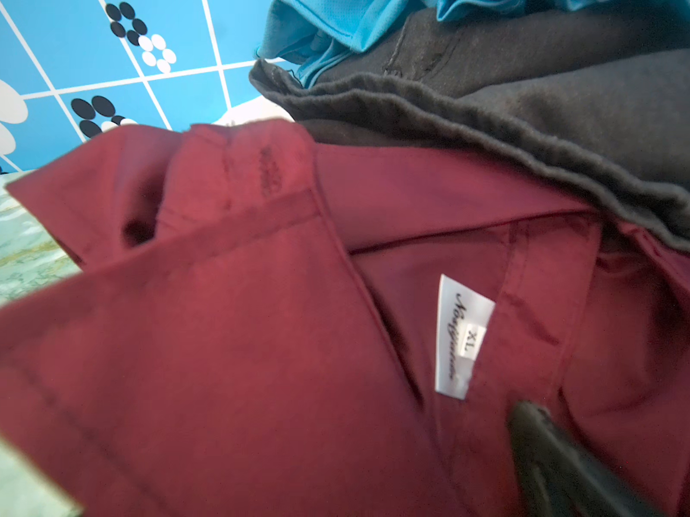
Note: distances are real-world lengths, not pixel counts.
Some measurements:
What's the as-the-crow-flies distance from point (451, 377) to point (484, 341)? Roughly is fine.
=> 2 centimetres
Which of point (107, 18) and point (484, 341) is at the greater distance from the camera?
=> Point (107, 18)
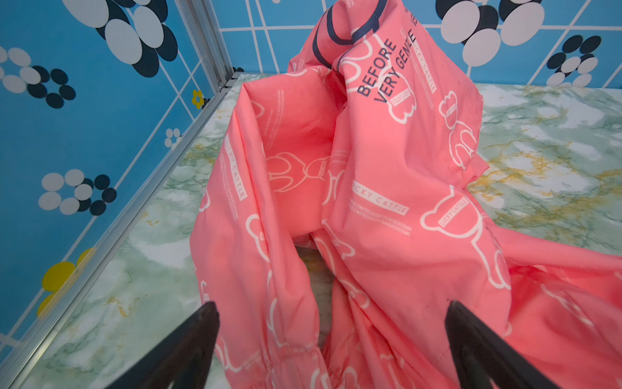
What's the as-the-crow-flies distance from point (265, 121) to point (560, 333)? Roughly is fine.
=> 23 centimetres
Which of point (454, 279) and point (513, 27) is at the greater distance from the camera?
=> Point (513, 27)
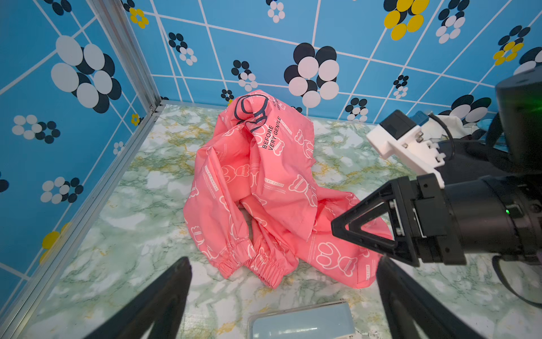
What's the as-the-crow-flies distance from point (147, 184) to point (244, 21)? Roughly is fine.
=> 40 centimetres
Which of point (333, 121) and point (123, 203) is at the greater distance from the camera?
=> Point (333, 121)
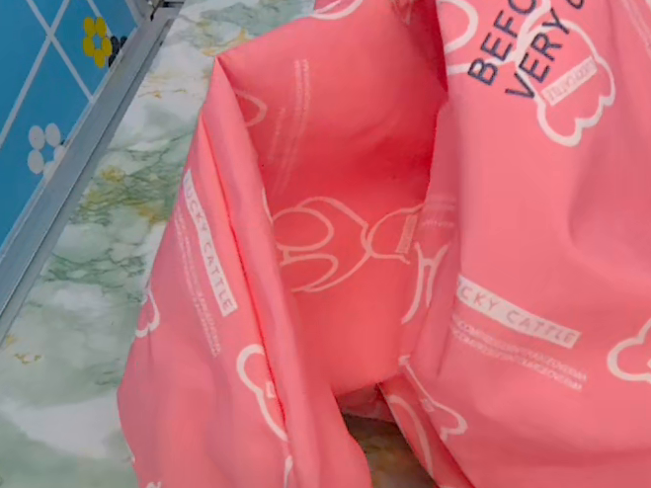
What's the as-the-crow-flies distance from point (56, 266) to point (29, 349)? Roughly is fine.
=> 5 centimetres
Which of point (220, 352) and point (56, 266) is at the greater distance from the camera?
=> Point (56, 266)
